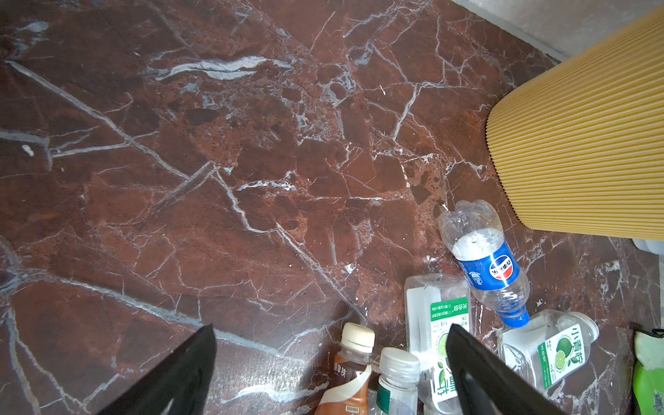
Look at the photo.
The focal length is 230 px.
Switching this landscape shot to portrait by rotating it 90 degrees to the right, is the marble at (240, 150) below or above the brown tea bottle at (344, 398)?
above
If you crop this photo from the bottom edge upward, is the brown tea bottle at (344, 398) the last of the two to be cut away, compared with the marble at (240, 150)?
no
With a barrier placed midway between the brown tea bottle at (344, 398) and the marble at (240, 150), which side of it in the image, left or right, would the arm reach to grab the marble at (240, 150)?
left
